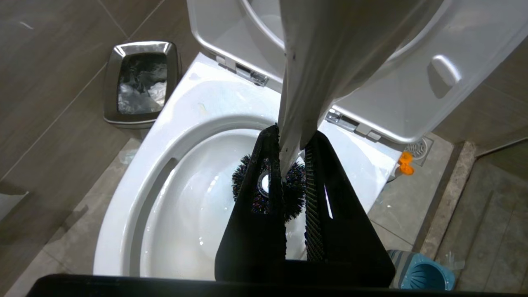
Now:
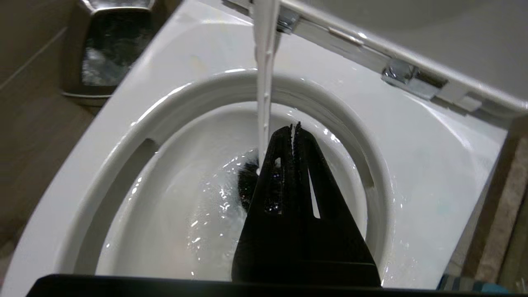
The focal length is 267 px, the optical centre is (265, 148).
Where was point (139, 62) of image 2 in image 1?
[164, 108]
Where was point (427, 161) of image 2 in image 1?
[348, 172]
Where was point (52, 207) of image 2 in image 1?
[118, 203]
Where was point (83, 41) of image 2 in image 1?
[118, 79]
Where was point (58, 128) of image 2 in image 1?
[95, 140]
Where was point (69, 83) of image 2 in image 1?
[110, 113]
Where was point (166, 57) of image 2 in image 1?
[182, 104]
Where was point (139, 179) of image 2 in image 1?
[166, 183]
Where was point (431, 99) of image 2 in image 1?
[354, 131]
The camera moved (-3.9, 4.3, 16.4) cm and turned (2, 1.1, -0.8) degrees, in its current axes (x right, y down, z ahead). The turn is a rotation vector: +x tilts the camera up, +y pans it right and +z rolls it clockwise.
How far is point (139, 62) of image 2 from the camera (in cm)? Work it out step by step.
Match in image 1: (164, 108)
Lens distortion: small
Corrected for the turn = (164, 108) rotated by (-2, -1.1, 0.8) degrees = (159, 116)
Disparity in y = 116 - 62 = 54 px
Pixels from centre = 116 - 148 = -32 px
Depth = (focal length * move down - pixels from centre * move ahead) / disparity = (267 * 4.3 - (-32) * 16.4) / 54 = (1148.1 - (-524.8)) / 54 = 1672.9 / 54 = 31.0 cm
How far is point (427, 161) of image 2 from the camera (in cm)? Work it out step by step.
Match in image 1: (348, 172)
Lens distortion: small
Corrected for the turn = (348, 172) rotated by (-2, -1.1, 0.8) degrees = (342, 182)
Disparity in x = 342 - 427 = -85 px
Pixels from centre = 342 - 265 = 77 px
Depth = (focal length * move right - pixels from centre * move ahead) / disparity = (267 * (-3.9) - 77 * 16.4) / (-85) = (-1041.3 - 1262.8) / (-85) = -2304.1 / (-85) = 27.1 cm
